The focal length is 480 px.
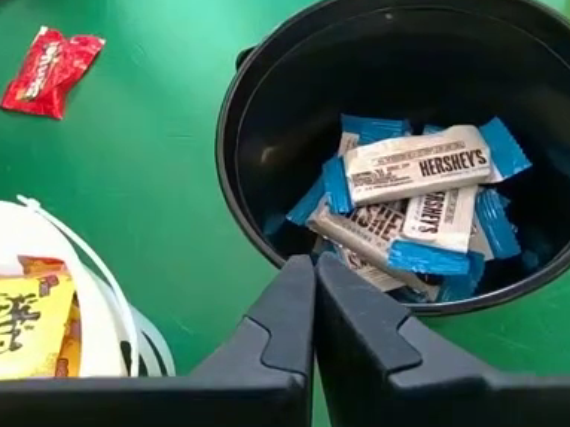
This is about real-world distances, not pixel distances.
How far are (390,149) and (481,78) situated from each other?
0.179 feet

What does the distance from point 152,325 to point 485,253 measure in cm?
18.7

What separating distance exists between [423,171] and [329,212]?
0.05 meters

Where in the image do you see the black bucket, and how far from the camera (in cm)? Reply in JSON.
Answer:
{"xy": [231, 148], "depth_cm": 19.7}

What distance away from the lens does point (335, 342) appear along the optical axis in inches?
3.20

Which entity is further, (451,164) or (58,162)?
(58,162)

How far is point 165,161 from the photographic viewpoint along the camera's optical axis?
337 mm

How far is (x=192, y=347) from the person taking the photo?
27.9 cm

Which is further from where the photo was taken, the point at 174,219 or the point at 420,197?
the point at 174,219

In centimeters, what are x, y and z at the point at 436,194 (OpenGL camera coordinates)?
(7.2, 0.9, -23.1)

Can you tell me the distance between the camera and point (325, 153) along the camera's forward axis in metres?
0.27

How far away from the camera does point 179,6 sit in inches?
15.76

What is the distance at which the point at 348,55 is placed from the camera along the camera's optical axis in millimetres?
237

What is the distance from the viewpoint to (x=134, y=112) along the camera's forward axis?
14.24 inches

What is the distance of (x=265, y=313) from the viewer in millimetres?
74

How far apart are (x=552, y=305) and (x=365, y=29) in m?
0.17

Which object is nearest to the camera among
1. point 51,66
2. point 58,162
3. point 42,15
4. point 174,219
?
point 174,219

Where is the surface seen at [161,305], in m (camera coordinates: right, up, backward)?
(-0.075, -0.056, -0.293)
